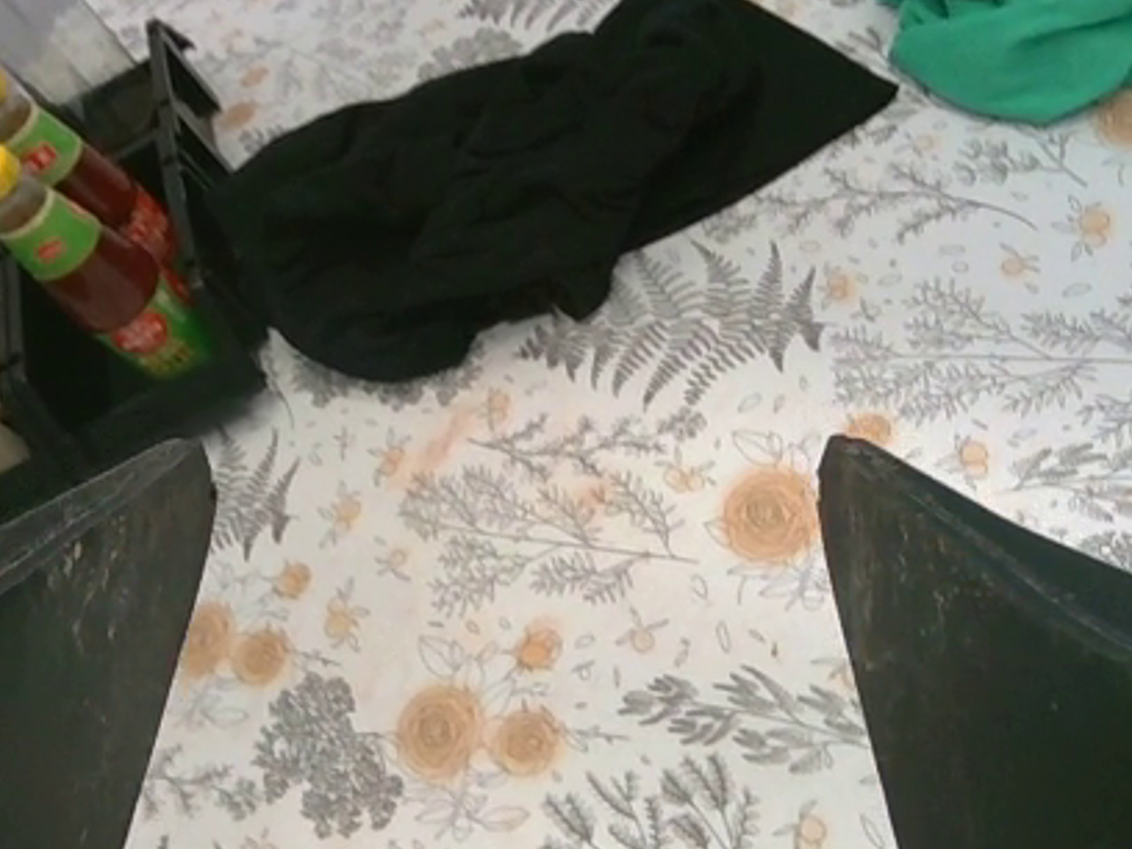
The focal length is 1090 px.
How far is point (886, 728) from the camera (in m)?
0.122
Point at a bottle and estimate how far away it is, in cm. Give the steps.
Pixel: (98, 273)
Endpoints: (53, 298), (104, 228)
Size in pixels = √((104 − 53)² + (298 − 228)²) = 87 px
Actual size ≈ 4.3 cm
Depth = focal length × actual size / size in pixels = 1090 × 4.3 / 87 = 53.9 cm
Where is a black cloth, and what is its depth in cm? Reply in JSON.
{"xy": [450, 209], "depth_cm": 54.9}
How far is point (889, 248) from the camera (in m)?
0.527
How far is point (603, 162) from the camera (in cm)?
55.1
